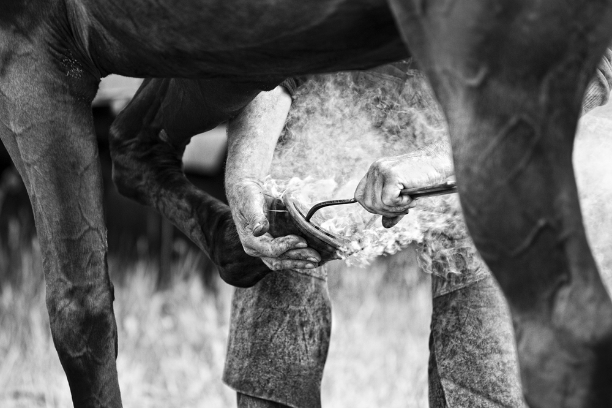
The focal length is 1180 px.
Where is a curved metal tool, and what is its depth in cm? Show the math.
Pixel: (410, 192)
Opposite edges: (308, 212), (456, 186)
Apparent size = √((456 - 308)² + (212 - 186)²) = 150 px
Actual size ≈ 24.0 cm
Depth = focal length · actual size / apparent size = 1180 · 24.0 / 150 = 188.8 cm
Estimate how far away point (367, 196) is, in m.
1.966
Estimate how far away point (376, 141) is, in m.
2.476
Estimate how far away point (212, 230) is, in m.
2.348
